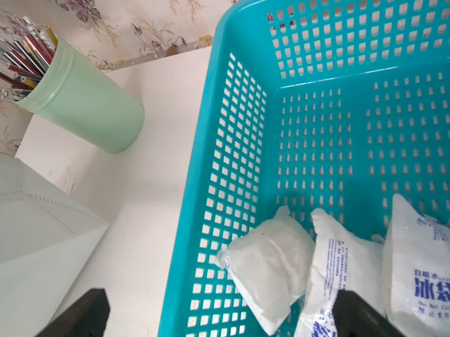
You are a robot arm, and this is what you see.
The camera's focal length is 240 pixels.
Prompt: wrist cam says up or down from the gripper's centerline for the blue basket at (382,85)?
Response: Up.

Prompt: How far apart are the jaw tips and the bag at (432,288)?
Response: 0.157 m.

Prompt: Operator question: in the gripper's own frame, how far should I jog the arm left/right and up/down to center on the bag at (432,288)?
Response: Right by 0.141 m / down by 0.050 m.

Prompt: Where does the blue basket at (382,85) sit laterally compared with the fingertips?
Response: Right by 0.178 m.

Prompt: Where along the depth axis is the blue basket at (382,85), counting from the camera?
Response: 0.261 m.

